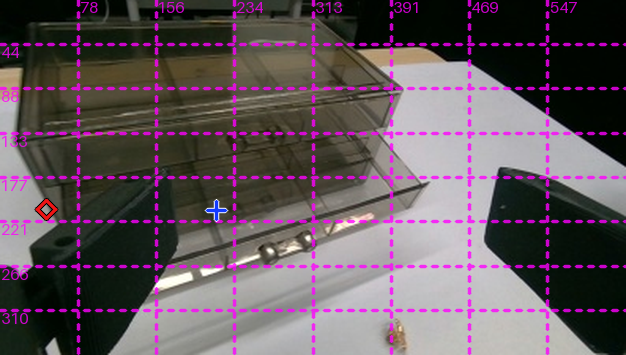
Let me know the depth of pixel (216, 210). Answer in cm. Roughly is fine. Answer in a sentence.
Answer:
Pixel (216, 210) sits about 25 centimetres away.
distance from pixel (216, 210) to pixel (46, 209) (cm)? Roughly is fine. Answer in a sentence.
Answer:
It's about 13 centimetres.
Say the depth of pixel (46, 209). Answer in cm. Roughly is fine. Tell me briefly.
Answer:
About 25 centimetres from the camera.
